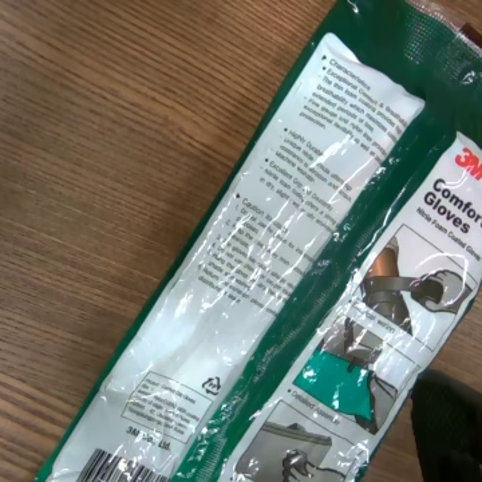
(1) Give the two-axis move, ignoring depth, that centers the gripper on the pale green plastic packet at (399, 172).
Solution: The move is 0.090 m to the right and 0.017 m up.
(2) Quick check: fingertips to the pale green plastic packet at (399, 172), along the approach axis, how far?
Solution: 0.111 m more.
